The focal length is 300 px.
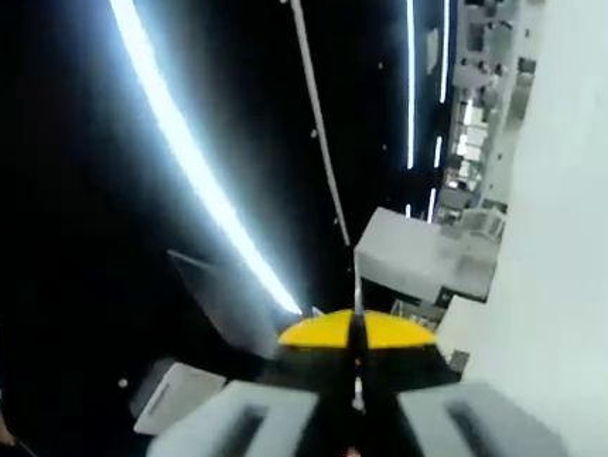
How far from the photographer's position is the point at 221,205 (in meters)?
2.246

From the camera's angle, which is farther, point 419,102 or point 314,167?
point 419,102

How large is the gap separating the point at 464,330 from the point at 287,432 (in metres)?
2.115

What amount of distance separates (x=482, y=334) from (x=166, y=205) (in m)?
2.213

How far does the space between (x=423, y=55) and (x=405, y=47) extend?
76.1cm

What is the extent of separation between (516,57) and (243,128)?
89.95 inches

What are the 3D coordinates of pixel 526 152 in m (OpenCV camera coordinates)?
(0.592, -0.189, 0.612)

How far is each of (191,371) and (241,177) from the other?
6.308 ft

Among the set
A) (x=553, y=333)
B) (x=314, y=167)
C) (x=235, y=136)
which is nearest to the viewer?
(x=553, y=333)

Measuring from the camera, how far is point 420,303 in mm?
5143

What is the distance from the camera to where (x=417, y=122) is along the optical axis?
4.938m

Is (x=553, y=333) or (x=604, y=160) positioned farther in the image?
(x=553, y=333)

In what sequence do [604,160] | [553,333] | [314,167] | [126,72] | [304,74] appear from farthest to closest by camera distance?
[314,167], [304,74], [126,72], [553,333], [604,160]

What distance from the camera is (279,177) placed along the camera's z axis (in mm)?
3014

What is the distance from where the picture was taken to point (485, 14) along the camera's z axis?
3.064 m

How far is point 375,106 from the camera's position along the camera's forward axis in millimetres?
3895

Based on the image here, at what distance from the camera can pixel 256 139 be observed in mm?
2552

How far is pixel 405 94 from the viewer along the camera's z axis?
4.373m

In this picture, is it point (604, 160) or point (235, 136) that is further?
point (235, 136)

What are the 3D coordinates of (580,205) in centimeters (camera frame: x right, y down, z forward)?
(27.7, -1.1, 20.4)

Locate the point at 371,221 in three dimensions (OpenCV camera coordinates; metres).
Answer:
(1.182, -0.118, 5.164)

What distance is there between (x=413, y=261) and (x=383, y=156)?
1.801 metres

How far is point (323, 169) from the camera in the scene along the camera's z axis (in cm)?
354.6
